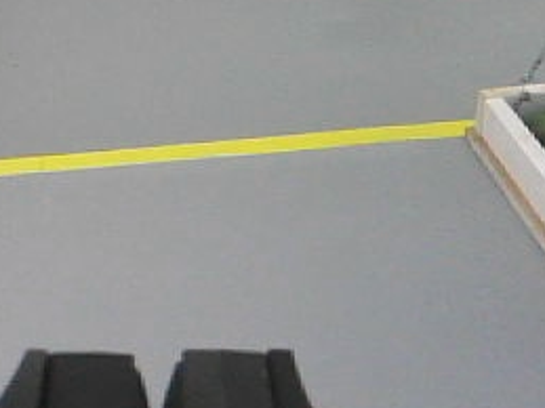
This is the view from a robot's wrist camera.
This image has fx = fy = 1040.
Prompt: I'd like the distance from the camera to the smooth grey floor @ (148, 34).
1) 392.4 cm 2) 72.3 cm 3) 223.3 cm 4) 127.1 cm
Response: 3

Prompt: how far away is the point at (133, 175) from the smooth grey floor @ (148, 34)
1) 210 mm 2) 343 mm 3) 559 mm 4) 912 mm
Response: 3

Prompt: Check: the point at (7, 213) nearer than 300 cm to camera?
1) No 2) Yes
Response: 2

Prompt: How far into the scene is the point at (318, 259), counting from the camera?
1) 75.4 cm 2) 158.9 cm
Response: 2

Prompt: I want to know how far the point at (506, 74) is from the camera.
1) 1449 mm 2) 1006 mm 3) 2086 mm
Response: 3

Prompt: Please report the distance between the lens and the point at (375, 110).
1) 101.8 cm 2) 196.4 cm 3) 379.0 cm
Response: 2

